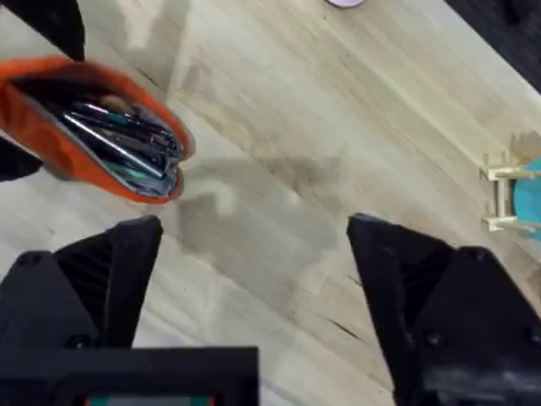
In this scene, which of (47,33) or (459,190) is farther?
(459,190)

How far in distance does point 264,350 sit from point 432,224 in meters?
0.277

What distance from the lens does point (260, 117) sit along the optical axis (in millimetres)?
505

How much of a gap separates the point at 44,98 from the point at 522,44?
1675 millimetres

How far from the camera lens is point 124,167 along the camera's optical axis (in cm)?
44.7

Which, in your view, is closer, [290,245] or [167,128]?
[167,128]

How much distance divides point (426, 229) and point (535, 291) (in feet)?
0.639

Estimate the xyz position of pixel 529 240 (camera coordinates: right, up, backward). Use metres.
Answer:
(0.360, -0.053, -0.592)

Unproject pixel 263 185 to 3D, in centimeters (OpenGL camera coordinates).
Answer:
(-1.0, 2.2, -51.3)

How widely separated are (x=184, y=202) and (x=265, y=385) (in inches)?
10.22

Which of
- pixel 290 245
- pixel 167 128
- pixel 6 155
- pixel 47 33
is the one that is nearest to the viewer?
pixel 6 155

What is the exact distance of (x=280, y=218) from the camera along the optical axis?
1.709 feet

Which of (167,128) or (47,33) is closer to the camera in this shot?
(47,33)

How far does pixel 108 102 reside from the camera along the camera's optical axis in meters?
0.429

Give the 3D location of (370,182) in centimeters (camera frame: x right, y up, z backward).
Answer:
(12.8, 2.7, -54.0)

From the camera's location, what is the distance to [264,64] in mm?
499

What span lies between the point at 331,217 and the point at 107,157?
28.1 cm

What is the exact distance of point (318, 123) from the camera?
51.9cm

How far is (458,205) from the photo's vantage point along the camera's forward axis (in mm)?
567

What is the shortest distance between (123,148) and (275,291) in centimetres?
25.5

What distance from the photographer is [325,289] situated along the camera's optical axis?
541 mm

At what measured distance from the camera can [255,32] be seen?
0.494m

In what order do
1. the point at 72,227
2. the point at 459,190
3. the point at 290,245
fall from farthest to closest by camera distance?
the point at 459,190, the point at 290,245, the point at 72,227
